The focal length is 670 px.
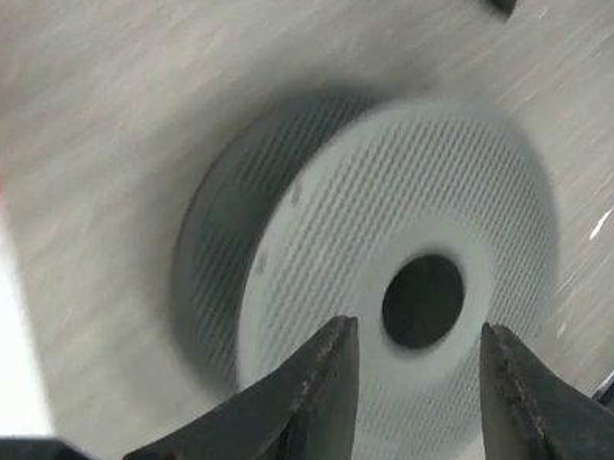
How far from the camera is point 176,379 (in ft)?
1.101

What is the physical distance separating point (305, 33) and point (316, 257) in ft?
0.379

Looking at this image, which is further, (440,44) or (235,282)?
(440,44)

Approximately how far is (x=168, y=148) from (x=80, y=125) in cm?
3.7

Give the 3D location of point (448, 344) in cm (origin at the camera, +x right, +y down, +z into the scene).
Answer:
(7.3, 5.9, 33.6)

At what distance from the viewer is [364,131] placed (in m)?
0.276

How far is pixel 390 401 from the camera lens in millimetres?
323

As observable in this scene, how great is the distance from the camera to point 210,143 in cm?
31.6

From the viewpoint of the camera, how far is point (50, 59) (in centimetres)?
27.5

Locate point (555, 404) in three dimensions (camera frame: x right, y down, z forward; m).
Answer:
(0.034, 0.024, 0.086)

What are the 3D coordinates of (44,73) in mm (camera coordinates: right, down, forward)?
(-97, -59, 275)

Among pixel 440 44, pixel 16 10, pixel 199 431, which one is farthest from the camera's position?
pixel 440 44

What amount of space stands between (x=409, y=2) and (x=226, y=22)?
105 mm

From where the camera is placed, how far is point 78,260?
29.8 cm

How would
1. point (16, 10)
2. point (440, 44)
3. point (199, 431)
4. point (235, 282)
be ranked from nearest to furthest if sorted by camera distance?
point (199, 431)
point (16, 10)
point (235, 282)
point (440, 44)

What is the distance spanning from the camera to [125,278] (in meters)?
0.310

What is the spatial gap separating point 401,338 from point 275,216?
0.096 m

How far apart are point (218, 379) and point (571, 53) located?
308 millimetres

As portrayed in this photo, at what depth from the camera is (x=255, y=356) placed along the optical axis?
0.274m

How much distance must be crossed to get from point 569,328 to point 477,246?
0.229m

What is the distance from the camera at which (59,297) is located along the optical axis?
29.7cm

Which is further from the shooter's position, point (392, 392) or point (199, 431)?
point (392, 392)

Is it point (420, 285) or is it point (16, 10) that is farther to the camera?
point (420, 285)
